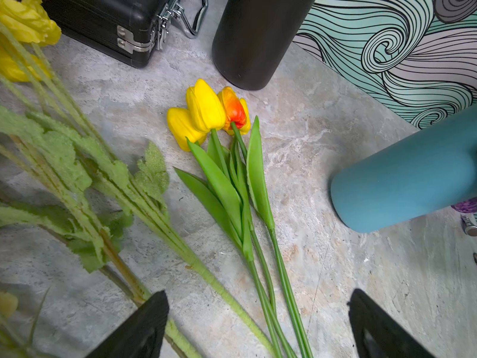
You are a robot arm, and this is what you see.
(1) Which way should you move, and how far in each direction, so you point directly at the yellow tulip at <205, 106>? Reply in plain English.
Solution: Centering the claw on the yellow tulip at <205, 106> means moving it 2.0 inches left and 2.4 inches up.
(2) Advance the TCP 2 inches along its approach direction: would it remain short of the yellow tulip at <205, 106>? (yes/no)
Solution: yes
(3) How far are the tips of the gripper jaws from the long green leaf at <255, 166>? Reply in plain English.
Solution: The straight-line distance between the gripper tips and the long green leaf at <255, 166> is 5.9 inches.
